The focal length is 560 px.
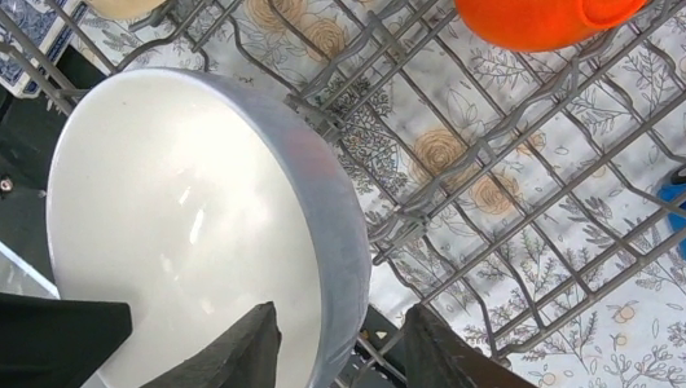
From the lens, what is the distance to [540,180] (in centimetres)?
35.9

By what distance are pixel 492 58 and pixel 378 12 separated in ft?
0.250

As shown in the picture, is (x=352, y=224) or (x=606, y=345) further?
(x=606, y=345)

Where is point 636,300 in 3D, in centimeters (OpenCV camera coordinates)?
(19.4, 7.1, 36.4)

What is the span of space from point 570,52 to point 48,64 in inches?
12.21

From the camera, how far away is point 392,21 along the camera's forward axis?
1.174 feet

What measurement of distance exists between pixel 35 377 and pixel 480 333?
29.0 centimetres

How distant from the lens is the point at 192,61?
383 mm

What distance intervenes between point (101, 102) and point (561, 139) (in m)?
0.277

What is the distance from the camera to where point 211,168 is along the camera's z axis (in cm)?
20.5

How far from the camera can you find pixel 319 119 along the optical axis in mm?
374

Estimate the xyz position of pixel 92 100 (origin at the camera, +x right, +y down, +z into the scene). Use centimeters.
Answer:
(-7.6, -2.8, 17.1)

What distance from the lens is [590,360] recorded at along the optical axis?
1.234 feet

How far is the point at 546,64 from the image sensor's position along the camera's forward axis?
34.7cm

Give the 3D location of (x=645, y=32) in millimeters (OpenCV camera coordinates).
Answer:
(172, -91, 325)

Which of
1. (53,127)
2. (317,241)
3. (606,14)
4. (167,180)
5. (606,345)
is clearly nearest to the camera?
(317,241)

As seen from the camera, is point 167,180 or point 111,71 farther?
point 111,71

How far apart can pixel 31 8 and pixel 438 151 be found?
282 mm

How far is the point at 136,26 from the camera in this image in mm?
382

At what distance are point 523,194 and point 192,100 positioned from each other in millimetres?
249

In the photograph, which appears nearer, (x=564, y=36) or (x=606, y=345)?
(x=564, y=36)

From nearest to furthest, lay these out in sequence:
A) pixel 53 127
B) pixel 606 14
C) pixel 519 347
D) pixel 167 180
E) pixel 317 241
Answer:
pixel 317 241
pixel 167 180
pixel 606 14
pixel 519 347
pixel 53 127

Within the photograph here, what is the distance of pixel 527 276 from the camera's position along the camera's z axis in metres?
0.372
